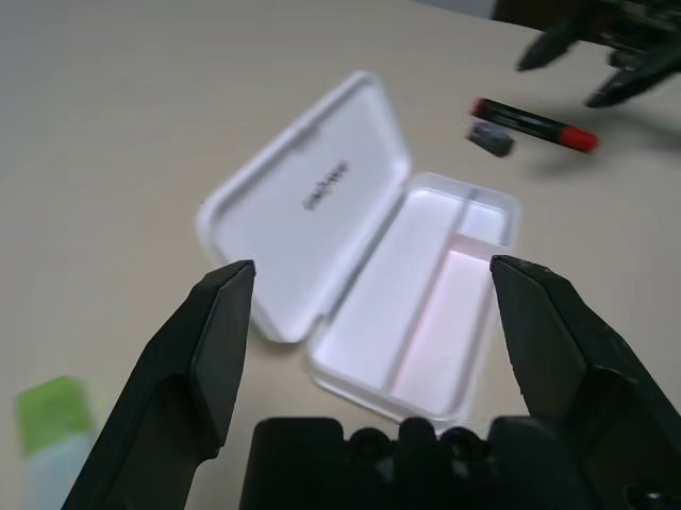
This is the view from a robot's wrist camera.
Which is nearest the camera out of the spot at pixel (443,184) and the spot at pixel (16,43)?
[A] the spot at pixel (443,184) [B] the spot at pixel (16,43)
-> [A]
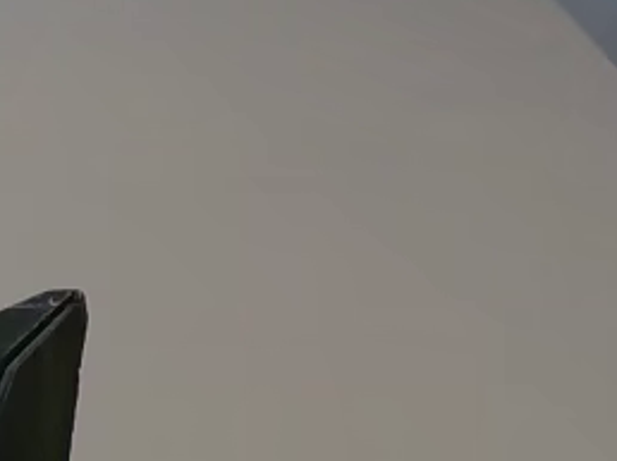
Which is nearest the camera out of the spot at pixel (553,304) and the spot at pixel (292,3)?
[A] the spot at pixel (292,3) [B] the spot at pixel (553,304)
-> [B]
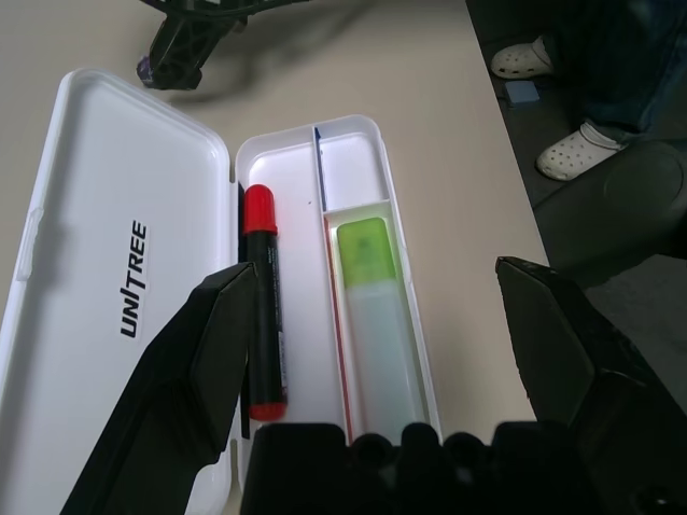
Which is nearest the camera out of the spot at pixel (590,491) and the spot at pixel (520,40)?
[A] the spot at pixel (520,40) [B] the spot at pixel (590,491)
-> [B]
